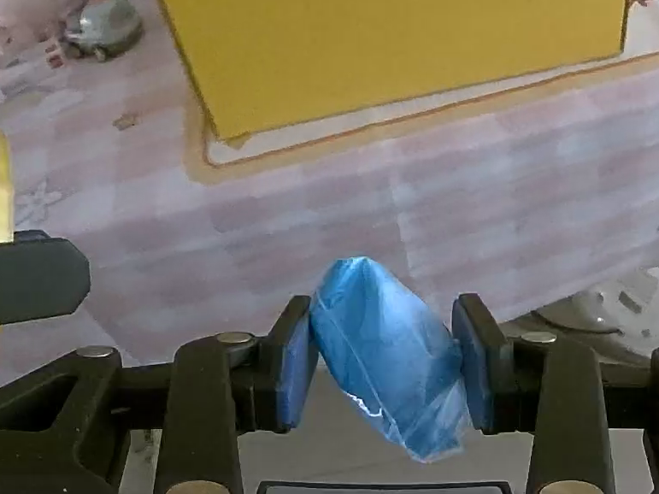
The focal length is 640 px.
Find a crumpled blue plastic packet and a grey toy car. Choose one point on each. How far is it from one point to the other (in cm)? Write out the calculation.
Crumpled blue plastic packet: at (390, 353), depth ≈ 12.3 cm
Grey toy car: at (103, 28), depth ≈ 41.1 cm
Offset across the image ≈ 23.8 cm
Depth offset = 41.1 − 12.3 = 28.8 cm
Total distance = √(offset across the image² + depth offset²) = √(23.8² + 28.8²) = 37.4 cm
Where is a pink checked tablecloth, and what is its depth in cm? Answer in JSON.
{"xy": [556, 165], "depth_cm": 33.6}
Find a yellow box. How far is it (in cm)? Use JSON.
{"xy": [394, 11], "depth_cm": 30.8}
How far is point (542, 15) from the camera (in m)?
0.325
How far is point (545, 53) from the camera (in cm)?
34.3
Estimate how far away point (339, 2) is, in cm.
29.8
